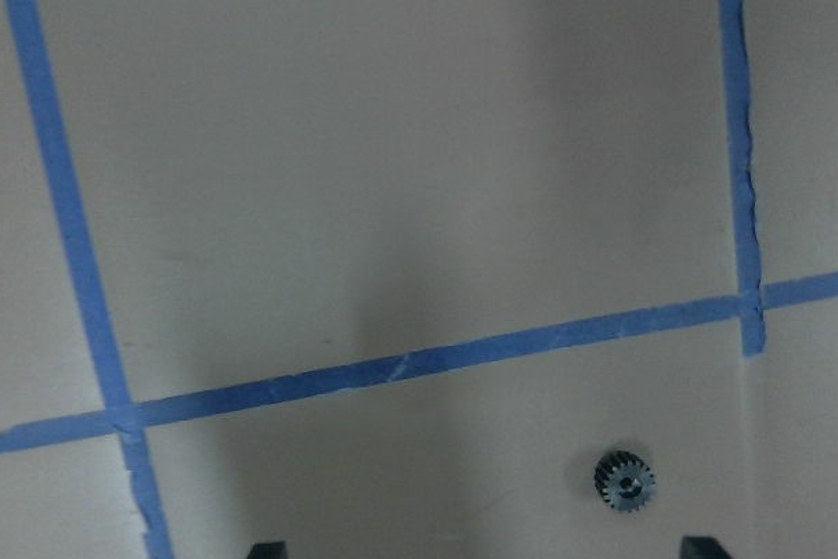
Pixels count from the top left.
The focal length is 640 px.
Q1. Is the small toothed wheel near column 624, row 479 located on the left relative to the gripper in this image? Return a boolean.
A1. False

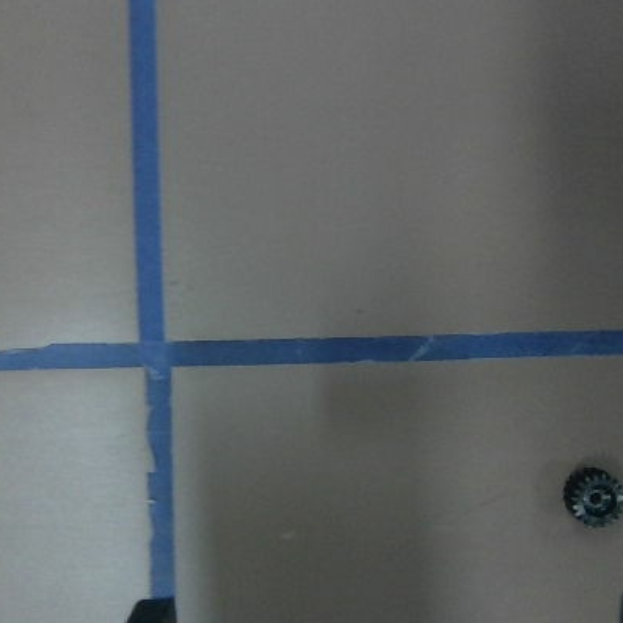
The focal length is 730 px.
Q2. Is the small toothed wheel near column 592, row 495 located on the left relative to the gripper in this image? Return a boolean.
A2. False

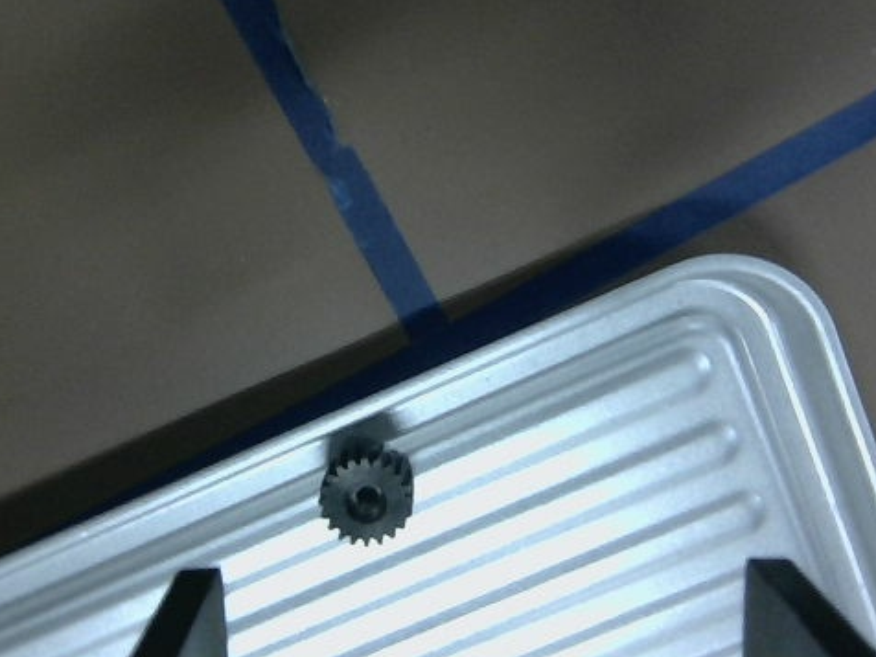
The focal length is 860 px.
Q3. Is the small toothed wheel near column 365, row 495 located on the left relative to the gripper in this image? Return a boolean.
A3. True

